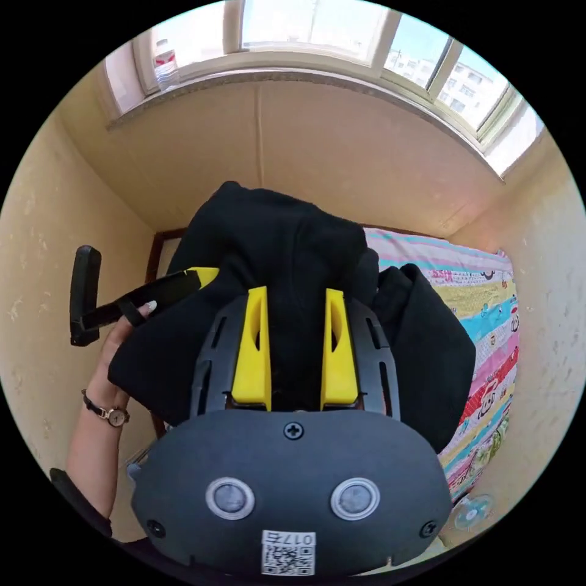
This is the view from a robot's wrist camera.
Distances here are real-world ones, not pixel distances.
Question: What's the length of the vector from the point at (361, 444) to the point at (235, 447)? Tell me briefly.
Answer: About 3.8 centimetres, straight-line.

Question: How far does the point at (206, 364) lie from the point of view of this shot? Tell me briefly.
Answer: 6.9 centimetres from the camera.

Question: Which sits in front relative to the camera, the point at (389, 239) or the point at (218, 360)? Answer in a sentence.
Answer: It's the point at (218, 360).

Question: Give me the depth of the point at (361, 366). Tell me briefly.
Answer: 6.9 centimetres.

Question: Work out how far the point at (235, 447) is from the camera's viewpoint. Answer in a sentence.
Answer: The point at (235, 447) sits about 3.8 centimetres away.

